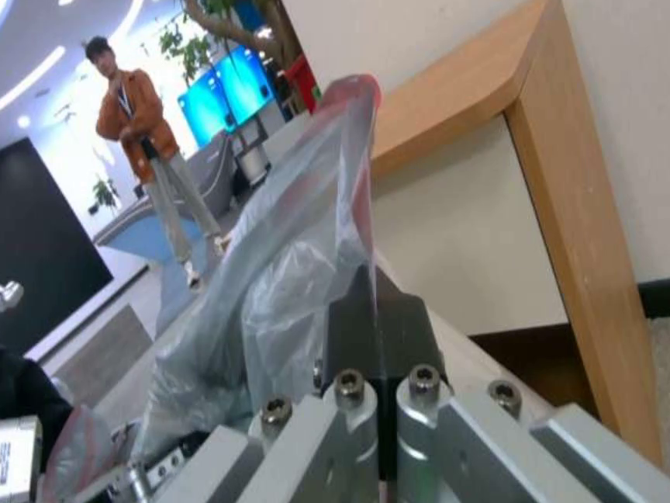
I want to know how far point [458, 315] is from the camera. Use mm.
382 mm.
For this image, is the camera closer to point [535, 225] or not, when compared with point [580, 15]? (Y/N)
Y.
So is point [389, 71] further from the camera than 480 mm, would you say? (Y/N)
Y.
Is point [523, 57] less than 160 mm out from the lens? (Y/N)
N.
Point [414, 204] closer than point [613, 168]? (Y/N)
Y.
